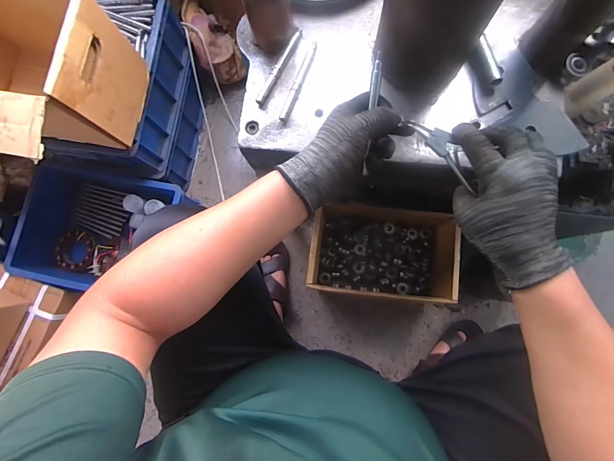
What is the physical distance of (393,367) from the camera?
33.23 inches

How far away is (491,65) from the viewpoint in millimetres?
442

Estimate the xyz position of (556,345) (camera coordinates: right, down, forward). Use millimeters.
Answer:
(235, 108, 301)

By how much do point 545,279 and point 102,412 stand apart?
39.5 centimetres

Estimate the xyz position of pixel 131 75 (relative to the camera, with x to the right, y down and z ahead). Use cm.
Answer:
(-34.3, -30.2, 62.2)

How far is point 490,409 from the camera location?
1.323 feet

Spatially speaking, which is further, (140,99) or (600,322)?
(140,99)

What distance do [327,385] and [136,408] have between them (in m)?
0.202

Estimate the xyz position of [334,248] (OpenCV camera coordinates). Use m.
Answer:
(0.073, 0.048, 0.840)

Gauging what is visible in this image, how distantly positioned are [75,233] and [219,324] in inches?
28.47

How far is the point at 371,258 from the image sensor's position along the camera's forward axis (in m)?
0.818

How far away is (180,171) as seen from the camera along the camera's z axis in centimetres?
93.7

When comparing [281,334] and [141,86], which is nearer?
[281,334]

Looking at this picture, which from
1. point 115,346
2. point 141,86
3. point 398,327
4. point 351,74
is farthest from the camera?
point 398,327

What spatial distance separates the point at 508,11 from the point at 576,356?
1.615 ft

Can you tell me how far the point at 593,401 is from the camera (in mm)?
282

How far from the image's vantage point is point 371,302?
0.861 metres

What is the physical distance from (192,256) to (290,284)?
1.914ft

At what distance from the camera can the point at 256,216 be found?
1.111ft

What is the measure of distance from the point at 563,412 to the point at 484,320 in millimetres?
566

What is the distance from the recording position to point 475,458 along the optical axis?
0.399 meters

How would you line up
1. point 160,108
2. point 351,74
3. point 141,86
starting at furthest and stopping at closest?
point 160,108
point 141,86
point 351,74

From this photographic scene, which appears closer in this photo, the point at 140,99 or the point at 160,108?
the point at 140,99
